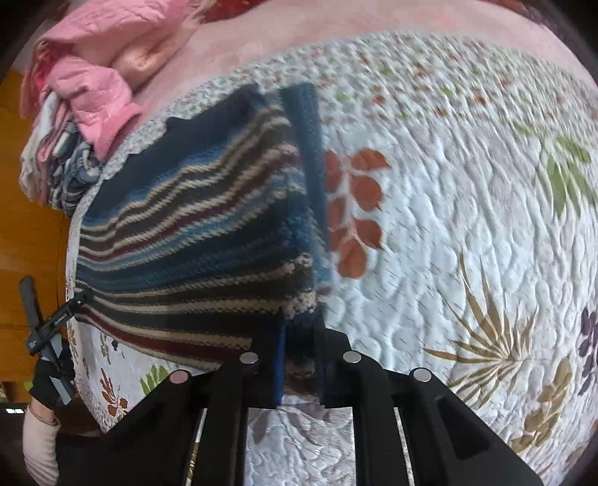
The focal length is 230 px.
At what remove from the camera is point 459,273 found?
119 mm

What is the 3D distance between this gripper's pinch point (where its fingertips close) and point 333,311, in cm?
3.0

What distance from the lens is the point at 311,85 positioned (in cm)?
16.2

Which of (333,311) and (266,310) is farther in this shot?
(333,311)

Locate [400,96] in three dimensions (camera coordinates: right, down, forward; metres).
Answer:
(0.087, -0.136, 0.148)

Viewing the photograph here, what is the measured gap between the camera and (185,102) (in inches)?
10.38

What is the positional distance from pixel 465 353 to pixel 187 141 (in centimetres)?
30.6

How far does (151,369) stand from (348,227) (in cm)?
27.5

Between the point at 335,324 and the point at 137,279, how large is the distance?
19.6 centimetres

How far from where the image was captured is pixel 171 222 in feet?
0.570

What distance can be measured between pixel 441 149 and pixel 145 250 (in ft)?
0.888

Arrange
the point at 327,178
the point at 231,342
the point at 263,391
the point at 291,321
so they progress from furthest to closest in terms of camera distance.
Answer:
the point at 327,178 > the point at 231,342 > the point at 291,321 > the point at 263,391

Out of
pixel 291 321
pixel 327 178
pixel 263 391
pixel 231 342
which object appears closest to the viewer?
pixel 263 391

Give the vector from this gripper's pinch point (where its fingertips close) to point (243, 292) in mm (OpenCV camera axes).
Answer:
(-36, -12, 10)

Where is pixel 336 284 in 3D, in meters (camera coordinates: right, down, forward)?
(0.025, 0.021, 0.152)

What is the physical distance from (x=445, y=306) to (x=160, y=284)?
0.225 m

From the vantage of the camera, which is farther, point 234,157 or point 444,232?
point 234,157

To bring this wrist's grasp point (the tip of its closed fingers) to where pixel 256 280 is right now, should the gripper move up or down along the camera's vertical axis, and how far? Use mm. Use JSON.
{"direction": "up", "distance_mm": 20}

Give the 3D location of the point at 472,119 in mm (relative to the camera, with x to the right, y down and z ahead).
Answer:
(141, -110, 122)

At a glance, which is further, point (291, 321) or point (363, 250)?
point (363, 250)

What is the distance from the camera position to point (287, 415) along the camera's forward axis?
15.1 cm

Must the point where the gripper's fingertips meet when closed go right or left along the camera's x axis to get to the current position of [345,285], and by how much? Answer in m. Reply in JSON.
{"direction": "right", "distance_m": 0.029}

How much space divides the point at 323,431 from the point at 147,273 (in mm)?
208

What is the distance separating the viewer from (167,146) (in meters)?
0.216

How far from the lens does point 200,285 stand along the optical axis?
157 millimetres

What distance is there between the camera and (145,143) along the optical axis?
28.5 cm

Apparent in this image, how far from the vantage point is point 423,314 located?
4.96 inches
